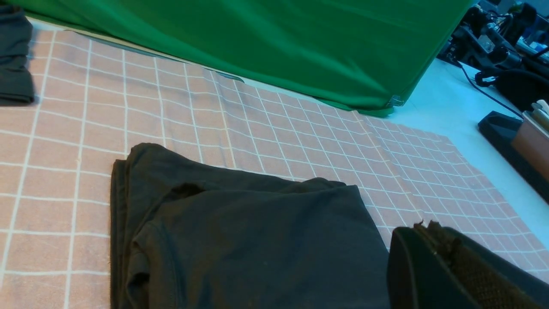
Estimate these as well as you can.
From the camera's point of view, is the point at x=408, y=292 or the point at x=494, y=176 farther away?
The point at x=494, y=176
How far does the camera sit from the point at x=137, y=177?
~43.4 centimeters
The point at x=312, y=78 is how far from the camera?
~80.8 centimeters
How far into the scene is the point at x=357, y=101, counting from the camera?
~88.7 centimeters
